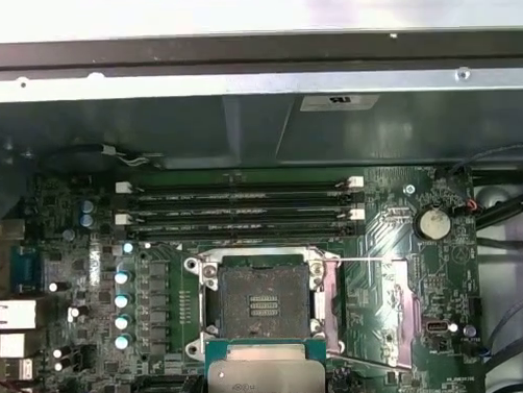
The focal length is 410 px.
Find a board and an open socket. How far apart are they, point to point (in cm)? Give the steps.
Board: at (409, 235), depth ≈ 27.5 cm
Open socket: at (263, 304), depth ≈ 27.1 cm
Offset across the image ≈ 10.9 cm
Depth offset = 27.5 - 27.1 = 0.4 cm
Distance = sqrt(offset across the image^2 + depth offset^2) = sqrt(10.9^2 + 0.4^2) = 10.9 cm
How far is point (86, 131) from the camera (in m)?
0.20
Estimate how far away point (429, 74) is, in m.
0.13
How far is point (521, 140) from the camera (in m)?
0.23
